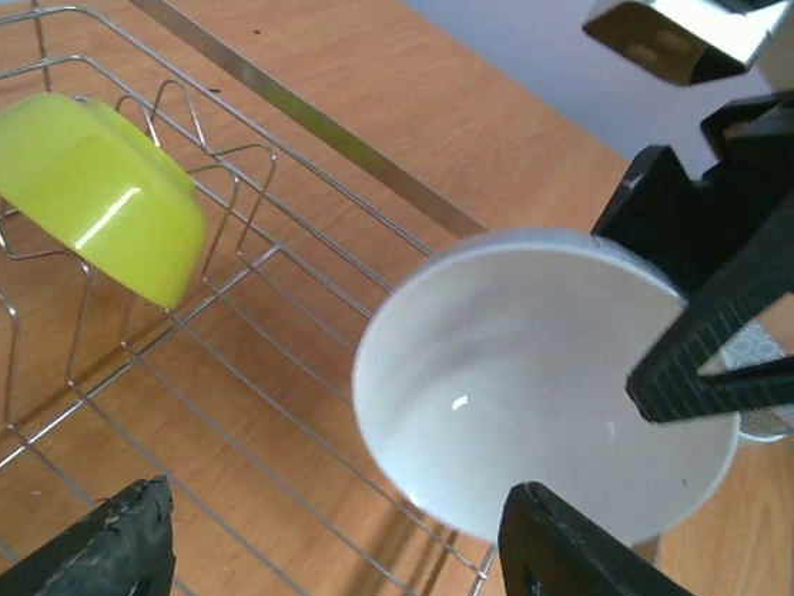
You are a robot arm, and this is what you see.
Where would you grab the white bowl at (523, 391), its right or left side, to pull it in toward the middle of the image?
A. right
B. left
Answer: B
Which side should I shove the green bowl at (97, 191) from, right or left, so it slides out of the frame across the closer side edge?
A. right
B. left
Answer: A
